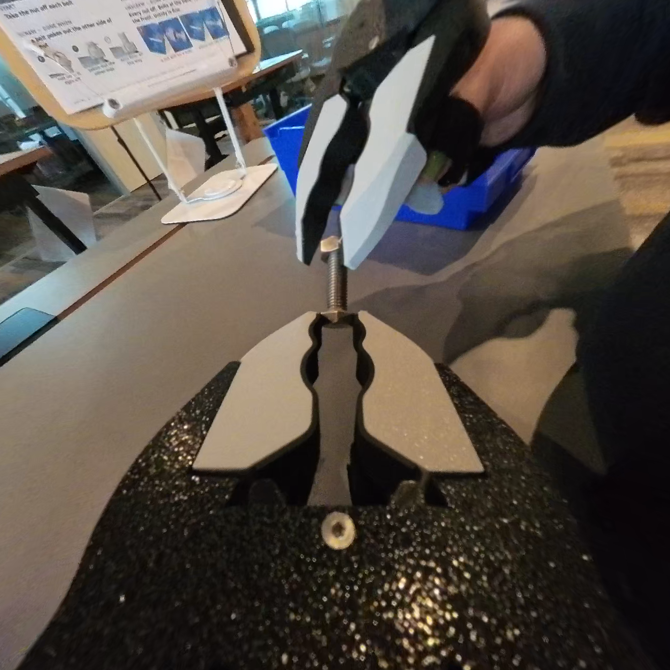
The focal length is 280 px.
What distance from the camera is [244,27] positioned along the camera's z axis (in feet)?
1.48

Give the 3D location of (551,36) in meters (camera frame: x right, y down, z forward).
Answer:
(0.119, -0.164, 0.155)

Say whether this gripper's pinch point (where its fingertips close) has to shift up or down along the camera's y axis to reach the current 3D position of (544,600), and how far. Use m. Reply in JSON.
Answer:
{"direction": "down", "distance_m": 0.049}

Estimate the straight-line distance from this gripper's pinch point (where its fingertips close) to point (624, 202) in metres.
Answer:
1.96

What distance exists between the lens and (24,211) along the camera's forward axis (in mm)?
3768

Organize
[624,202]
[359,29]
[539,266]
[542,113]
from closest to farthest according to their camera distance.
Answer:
[359,29] < [542,113] < [539,266] < [624,202]

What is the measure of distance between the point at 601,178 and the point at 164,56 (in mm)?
601

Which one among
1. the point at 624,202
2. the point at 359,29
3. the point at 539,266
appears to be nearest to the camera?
the point at 359,29

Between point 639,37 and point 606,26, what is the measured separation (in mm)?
22

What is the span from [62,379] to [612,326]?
0.45 metres

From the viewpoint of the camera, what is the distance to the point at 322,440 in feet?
0.61

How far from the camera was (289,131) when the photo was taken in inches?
13.58

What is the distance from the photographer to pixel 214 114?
2614 mm

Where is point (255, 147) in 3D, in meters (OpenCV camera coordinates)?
(-0.211, -0.499, 0.747)

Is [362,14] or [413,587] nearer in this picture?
[413,587]

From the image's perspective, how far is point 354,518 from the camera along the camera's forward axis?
0.05 metres

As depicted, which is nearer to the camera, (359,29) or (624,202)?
(359,29)

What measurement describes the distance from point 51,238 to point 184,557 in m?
2.48

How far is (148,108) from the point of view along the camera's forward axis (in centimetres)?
41.4

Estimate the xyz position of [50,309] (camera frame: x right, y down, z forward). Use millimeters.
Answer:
(-393, -36, 389)

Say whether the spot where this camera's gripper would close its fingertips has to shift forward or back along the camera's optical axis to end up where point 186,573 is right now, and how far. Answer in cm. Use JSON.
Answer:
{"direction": "back", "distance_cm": 10.0}

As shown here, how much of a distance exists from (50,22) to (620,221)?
68.6 cm

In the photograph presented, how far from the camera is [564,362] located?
7.35 inches

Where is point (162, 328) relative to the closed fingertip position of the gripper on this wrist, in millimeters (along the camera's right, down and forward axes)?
(-188, 3, 162)

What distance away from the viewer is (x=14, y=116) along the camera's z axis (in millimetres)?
2713

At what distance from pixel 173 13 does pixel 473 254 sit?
546 mm

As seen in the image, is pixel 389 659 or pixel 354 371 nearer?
pixel 389 659
